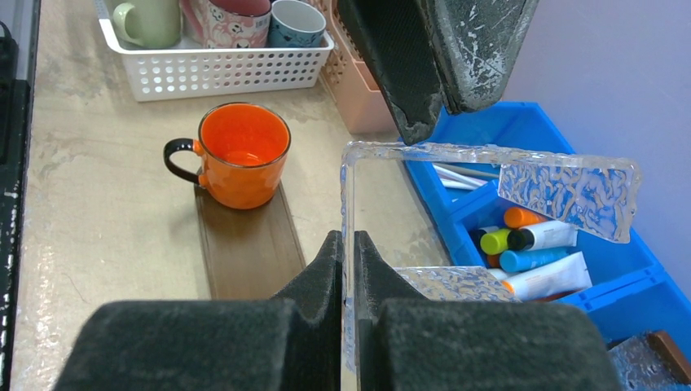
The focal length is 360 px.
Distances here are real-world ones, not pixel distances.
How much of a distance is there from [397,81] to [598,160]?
8.2 cm

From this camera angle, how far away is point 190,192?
0.42m

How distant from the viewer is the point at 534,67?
2.013 ft

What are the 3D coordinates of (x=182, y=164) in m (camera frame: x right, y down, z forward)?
(-0.211, -0.045, 0.439)

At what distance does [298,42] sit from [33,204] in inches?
14.48

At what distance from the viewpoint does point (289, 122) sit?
0.54m

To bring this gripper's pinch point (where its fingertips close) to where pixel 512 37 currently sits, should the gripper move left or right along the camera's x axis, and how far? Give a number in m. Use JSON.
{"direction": "right", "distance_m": 0.046}

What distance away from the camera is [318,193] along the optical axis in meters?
0.48

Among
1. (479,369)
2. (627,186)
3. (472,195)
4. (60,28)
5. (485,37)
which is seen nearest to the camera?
(479,369)

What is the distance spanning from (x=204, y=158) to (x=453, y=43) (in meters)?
0.30

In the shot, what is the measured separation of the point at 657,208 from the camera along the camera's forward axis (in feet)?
1.58

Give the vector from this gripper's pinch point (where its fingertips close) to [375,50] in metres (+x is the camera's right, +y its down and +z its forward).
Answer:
(0.011, -0.079, 0.001)

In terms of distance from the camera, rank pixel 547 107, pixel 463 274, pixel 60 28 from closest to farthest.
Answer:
pixel 463 274
pixel 60 28
pixel 547 107

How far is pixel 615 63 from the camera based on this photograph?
50.6cm

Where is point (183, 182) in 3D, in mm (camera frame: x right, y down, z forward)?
(-204, -22, 427)

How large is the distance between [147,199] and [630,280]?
1.890ft

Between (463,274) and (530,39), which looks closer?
(463,274)

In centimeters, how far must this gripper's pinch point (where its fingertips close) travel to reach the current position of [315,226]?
30.7

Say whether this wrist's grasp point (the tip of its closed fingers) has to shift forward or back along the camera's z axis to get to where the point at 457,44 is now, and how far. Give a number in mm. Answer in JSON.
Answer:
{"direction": "back", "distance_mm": 54}

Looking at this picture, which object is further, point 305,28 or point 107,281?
point 305,28

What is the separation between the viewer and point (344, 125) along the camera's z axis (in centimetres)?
57.1

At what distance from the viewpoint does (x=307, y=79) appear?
22.40 inches

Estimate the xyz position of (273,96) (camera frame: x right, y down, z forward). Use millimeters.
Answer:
(-124, -165, 555)

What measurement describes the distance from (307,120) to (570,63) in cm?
43.0

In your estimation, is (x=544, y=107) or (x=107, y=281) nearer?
(x=107, y=281)

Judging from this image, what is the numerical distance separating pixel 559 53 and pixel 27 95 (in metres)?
0.76

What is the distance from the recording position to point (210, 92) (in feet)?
1.65
